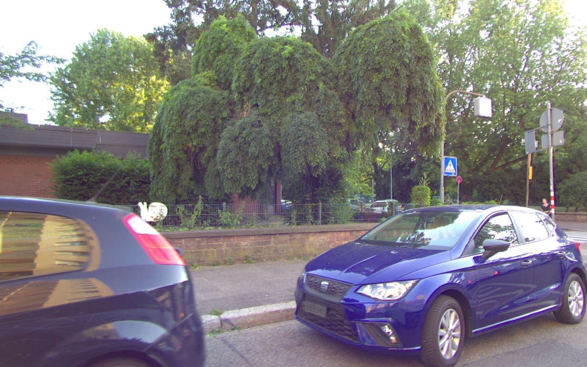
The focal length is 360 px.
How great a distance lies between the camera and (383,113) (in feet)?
27.3

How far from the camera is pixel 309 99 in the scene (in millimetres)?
8513

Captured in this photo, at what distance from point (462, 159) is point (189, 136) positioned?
26.0m

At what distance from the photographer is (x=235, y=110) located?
9238 millimetres

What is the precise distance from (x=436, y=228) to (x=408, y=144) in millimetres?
30112

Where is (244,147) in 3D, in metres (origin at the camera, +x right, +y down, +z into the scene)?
(-1.12, -0.78, 8.26)

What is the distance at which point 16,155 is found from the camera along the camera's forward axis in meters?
14.0

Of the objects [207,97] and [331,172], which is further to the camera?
[331,172]

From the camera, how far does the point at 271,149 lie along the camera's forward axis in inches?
332

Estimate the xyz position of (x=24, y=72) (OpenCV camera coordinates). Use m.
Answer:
(-6.97, -2.76, 9.27)

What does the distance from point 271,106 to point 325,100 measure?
1275 millimetres

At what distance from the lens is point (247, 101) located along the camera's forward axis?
8.93 metres

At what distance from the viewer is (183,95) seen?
9191 mm

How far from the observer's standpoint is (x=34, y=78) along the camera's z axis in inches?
397

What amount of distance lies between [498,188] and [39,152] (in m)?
29.2

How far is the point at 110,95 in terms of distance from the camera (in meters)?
40.6

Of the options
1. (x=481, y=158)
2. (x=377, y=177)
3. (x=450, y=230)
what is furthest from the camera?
(x=377, y=177)

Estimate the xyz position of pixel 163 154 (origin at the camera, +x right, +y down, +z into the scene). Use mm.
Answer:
(-3387, -741, 9439)

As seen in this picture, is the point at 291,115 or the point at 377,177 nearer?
the point at 291,115

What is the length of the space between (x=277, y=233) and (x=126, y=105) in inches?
1521

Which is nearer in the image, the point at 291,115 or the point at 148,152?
the point at 291,115

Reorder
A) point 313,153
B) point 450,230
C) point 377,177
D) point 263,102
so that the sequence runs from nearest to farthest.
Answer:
point 450,230, point 313,153, point 263,102, point 377,177

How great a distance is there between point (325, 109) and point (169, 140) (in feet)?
12.8
